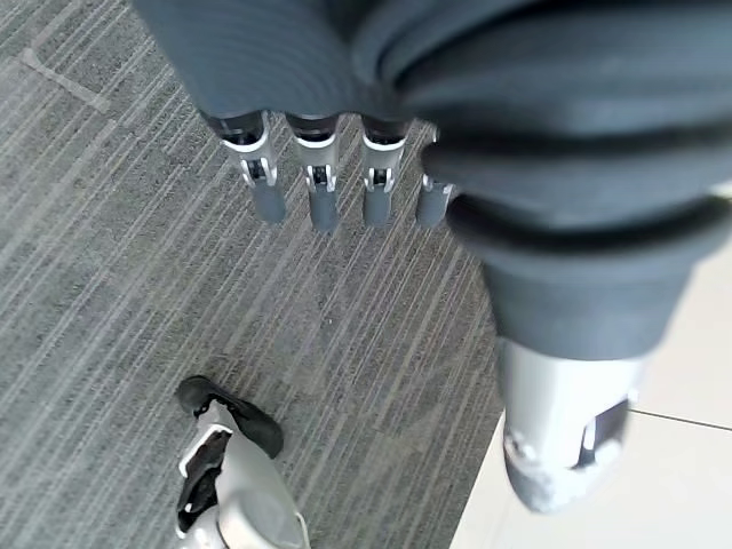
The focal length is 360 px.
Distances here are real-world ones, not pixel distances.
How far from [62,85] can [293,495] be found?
736mm

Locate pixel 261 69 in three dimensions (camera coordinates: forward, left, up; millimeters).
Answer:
(61, 19, 39)

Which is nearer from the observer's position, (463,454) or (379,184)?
(379,184)

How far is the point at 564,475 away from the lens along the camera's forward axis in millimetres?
68

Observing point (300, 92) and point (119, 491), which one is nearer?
point (300, 92)

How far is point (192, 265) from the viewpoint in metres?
0.573

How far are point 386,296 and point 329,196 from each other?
53.7 centimetres

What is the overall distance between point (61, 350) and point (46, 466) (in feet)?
0.518

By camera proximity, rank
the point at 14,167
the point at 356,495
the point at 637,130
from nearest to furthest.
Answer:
the point at 637,130 < the point at 14,167 < the point at 356,495

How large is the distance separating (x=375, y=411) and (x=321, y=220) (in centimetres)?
55.7

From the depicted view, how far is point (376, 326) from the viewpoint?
68.3 cm

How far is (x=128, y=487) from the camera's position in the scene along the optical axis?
516 mm

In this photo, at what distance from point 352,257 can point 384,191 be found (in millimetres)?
522

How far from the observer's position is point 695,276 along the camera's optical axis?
23.33 inches

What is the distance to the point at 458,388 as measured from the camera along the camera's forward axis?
2.426 ft

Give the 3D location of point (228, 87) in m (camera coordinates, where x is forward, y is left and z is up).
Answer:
(0.066, 0.027, 0.039)

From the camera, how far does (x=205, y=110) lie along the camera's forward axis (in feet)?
0.246

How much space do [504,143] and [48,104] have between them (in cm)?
73.2

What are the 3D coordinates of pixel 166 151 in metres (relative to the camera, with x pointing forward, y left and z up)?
(0.572, 0.331, 0.232)

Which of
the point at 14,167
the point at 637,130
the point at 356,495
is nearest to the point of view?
the point at 637,130

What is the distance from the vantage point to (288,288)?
0.626 m

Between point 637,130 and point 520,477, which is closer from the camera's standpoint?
point 637,130

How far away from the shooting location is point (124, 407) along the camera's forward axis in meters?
0.522
